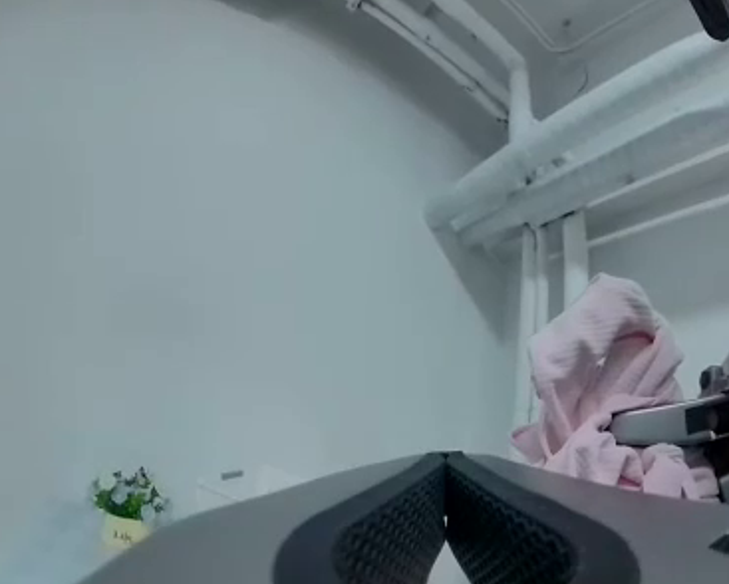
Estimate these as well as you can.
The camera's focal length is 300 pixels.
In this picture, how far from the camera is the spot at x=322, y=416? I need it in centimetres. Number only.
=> 84.7
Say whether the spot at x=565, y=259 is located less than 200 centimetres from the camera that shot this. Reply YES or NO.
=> YES
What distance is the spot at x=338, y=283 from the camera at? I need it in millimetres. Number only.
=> 983
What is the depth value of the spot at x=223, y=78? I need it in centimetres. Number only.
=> 97.2
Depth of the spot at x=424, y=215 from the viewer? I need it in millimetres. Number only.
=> 1226
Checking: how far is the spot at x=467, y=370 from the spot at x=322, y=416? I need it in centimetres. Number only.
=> 60.2
